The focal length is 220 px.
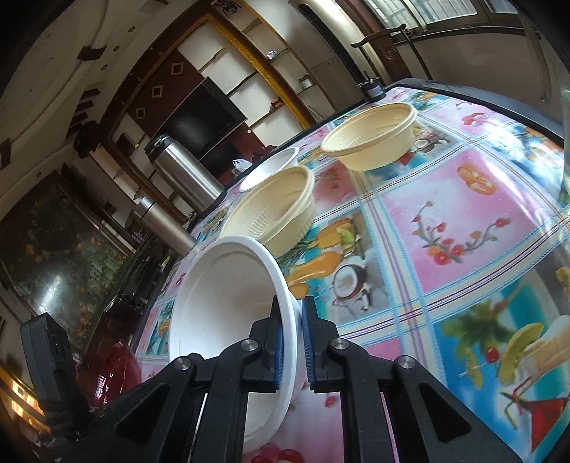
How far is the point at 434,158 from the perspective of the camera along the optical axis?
0.191 m

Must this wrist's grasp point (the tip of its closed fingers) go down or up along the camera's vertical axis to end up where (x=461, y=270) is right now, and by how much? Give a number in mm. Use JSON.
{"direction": "up", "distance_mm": 19}

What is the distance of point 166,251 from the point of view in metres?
1.924

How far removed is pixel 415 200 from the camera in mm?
176

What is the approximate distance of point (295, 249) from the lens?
0.788 ft

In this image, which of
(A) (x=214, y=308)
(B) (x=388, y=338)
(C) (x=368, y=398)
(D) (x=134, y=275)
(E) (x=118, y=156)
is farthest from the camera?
(E) (x=118, y=156)

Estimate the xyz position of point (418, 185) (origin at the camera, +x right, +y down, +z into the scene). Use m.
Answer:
(0.126, -0.058, 0.185)

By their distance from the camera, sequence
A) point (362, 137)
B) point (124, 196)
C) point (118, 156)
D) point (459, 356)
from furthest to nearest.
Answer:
point (124, 196) > point (118, 156) > point (362, 137) > point (459, 356)

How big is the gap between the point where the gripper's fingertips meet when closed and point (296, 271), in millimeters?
87

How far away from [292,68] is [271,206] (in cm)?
215.8

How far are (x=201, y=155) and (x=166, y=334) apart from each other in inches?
97.52

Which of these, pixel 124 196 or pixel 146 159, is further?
pixel 124 196

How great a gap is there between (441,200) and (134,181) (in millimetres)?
3434

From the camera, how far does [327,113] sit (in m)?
1.966

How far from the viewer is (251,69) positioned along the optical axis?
1720mm

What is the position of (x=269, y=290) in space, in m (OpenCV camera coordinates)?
(-0.017, 0.035, 0.168)

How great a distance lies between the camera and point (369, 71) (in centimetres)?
130.7

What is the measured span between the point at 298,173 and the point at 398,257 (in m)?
0.167

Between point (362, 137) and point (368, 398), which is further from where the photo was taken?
point (362, 137)

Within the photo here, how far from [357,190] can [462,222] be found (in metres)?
0.134

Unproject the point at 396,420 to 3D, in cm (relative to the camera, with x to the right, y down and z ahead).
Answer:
(3.6, 6.0, 5.0)

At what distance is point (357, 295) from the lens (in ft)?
0.514

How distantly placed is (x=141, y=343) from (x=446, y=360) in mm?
505

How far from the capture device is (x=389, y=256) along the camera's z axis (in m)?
0.159

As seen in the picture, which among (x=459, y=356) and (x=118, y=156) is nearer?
(x=459, y=356)

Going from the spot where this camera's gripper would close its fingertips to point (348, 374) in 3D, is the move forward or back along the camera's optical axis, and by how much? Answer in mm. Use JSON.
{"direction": "back", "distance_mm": 66}

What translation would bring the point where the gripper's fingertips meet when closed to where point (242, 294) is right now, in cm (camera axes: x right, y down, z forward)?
(-4.3, 0.6, 5.4)
